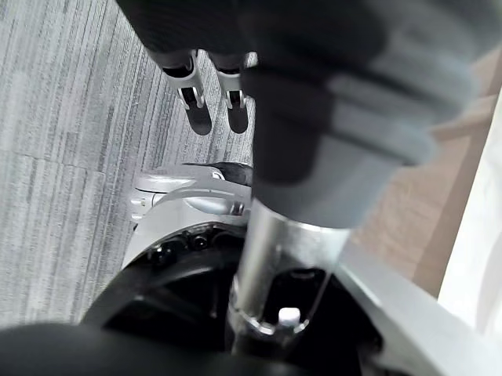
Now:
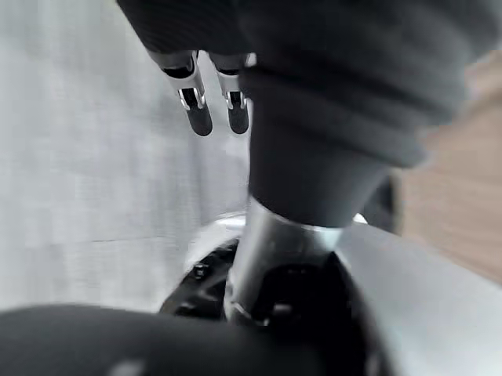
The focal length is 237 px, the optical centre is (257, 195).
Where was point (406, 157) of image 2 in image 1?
on the gripper
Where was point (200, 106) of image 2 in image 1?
on the gripper
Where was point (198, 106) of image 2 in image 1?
on the gripper
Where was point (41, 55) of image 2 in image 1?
out of view
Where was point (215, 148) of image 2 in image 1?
hidden
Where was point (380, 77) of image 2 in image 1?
on the gripper
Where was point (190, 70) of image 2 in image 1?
on the gripper
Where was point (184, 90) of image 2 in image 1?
on the gripper
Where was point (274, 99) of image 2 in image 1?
on the gripper
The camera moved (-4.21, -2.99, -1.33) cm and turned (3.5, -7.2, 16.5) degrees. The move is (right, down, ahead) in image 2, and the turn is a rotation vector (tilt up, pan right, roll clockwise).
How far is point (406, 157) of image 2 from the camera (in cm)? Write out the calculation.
Match in image 1: it moves with the camera, so can't triangulate
Depth ~ 5.7 cm
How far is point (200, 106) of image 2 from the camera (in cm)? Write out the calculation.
Match in image 1: it moves with the camera, so can't triangulate
Depth ~ 17.2 cm
